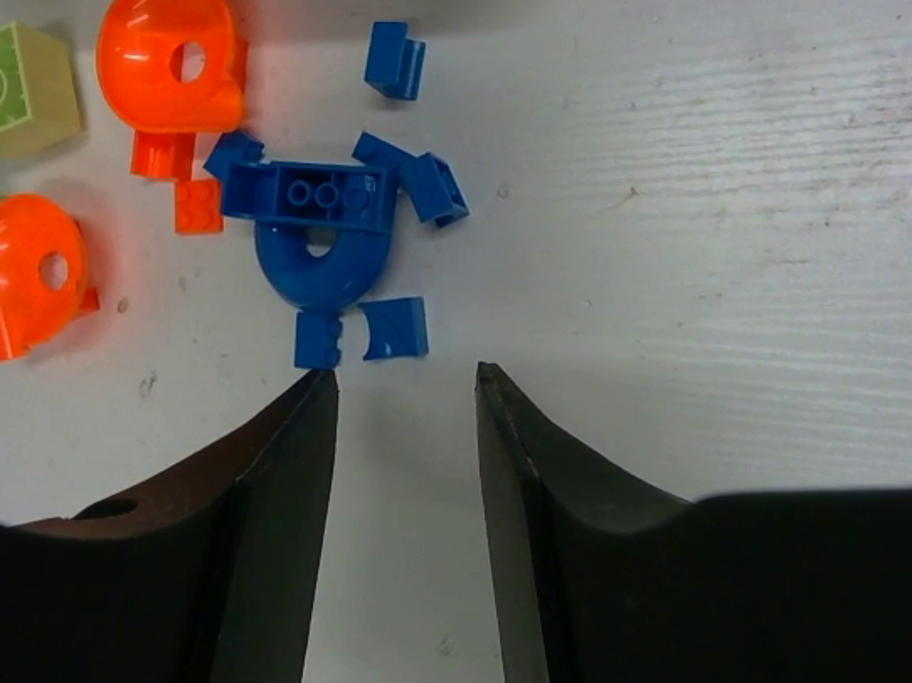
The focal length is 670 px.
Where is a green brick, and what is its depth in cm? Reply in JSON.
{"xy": [12, 78], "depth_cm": 20.4}
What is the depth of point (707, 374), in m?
0.160
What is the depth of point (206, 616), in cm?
6.4
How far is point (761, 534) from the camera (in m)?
0.032
